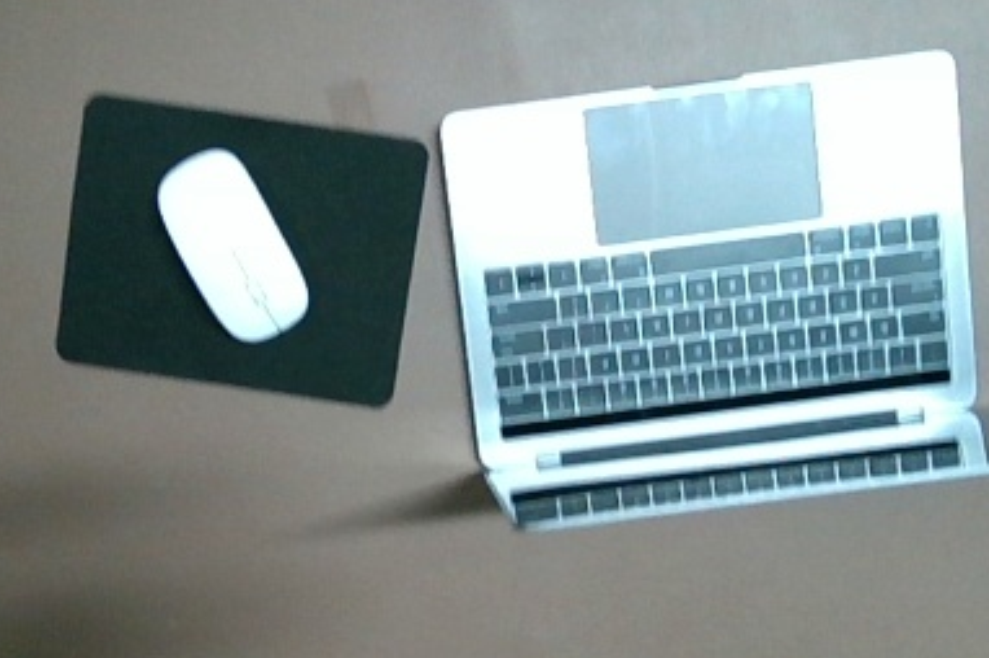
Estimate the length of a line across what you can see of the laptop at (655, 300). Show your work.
True size ~ 30.0 cm
Edges: (465, 324), (966, 262)
Size in the image = sqrt((966 - 465)**2 + (324 - 262)**2) = 505 px
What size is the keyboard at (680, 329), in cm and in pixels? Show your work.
True size ~ 27.0 cm
Edges: (494, 352), (943, 298)
Size in the image = sqrt((943 - 494)**2 + (352 - 298)**2) = 452 px
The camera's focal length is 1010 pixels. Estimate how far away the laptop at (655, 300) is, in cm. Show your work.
Depth = focal length * true size / size in the image = 1010 * 30.0 / 505 = 60.0 cm
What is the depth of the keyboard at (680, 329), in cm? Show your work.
Depth = focal length * true size / size in the image = 1010 * 27.0 / 452 = 60.3 cm
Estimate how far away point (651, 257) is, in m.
0.592
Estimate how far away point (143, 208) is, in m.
0.599
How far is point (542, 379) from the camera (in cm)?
60.0
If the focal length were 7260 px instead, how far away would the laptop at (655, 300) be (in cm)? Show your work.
Depth = focal length * true size / size in the image = 7260 * 30.0 / 505 = 431.3 cm
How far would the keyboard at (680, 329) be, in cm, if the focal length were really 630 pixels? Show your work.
Depth = focal length * true size / size in the image = 630 * 27.0 / 452 = 37.6 cm
